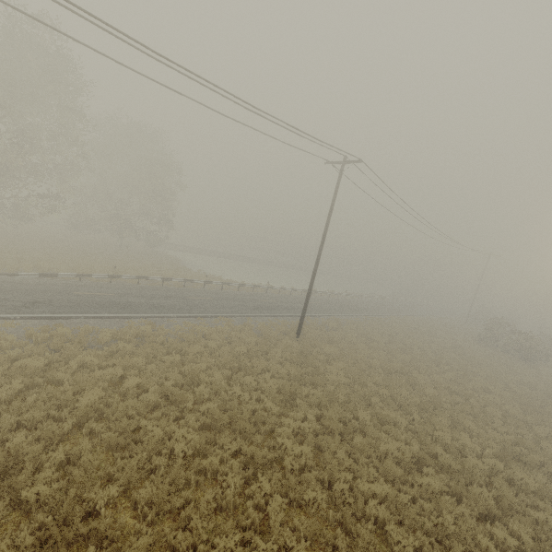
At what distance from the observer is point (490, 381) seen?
66.6 ft

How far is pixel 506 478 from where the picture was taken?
10.3 metres

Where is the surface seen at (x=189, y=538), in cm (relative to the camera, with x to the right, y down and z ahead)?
(-170, 516, 588)

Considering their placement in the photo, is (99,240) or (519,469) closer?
(519,469)

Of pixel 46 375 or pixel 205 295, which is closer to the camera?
pixel 46 375

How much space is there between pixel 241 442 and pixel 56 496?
4453 millimetres

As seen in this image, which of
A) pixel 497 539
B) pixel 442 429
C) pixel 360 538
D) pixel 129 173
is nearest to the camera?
pixel 360 538

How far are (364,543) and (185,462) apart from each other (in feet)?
14.5

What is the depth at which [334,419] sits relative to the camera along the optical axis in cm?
1096

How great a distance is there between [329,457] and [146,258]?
34197mm

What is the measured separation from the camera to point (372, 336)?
24713 millimetres

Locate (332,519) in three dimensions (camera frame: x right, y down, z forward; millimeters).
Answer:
(1363, 5874, 7145)

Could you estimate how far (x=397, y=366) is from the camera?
18.2 m

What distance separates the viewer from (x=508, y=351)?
101ft

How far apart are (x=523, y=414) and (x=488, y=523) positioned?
11838 mm

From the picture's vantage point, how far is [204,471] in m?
7.79

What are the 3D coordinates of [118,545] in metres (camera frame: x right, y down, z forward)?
(-2.87, 4.92, 5.50)

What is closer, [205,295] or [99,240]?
[205,295]

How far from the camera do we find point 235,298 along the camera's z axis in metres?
26.9

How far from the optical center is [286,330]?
2100cm

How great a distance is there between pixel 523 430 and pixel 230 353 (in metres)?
14.4

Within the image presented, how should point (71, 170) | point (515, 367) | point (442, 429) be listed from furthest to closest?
point (71, 170) → point (515, 367) → point (442, 429)
